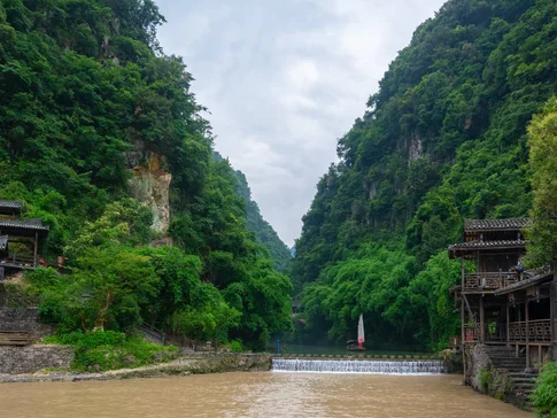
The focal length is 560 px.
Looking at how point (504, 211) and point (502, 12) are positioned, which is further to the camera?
point (502, 12)

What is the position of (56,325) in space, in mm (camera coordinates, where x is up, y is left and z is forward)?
(-5772, 10975, 27839)

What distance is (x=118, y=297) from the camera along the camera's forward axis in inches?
1117

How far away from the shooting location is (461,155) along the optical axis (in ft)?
221

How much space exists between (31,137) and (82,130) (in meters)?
3.73

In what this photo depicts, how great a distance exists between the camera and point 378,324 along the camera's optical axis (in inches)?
2405

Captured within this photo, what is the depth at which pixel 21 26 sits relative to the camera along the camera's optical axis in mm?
43254

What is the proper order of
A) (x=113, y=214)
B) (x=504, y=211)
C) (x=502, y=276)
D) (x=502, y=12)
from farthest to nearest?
(x=502, y=12)
(x=504, y=211)
(x=113, y=214)
(x=502, y=276)

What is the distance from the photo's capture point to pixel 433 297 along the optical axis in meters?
47.2

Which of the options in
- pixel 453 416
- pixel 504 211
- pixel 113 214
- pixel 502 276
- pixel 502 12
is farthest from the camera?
pixel 502 12

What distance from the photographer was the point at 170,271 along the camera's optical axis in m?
31.8

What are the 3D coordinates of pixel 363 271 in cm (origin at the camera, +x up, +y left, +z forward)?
(-725, -984, 6552)

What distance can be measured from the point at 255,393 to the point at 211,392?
1649mm

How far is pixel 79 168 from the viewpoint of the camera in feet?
139

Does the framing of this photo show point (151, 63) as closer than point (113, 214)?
No

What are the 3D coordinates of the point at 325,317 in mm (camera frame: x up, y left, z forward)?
(-14127, -6122, 73569)

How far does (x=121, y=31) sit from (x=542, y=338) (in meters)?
50.1

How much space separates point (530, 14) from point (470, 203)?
1014 inches

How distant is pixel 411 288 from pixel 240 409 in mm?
39771

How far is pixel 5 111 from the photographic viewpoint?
39.7 metres

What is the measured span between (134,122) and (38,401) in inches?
1287

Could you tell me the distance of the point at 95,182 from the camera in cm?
4281

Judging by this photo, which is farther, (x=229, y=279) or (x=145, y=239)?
(x=229, y=279)
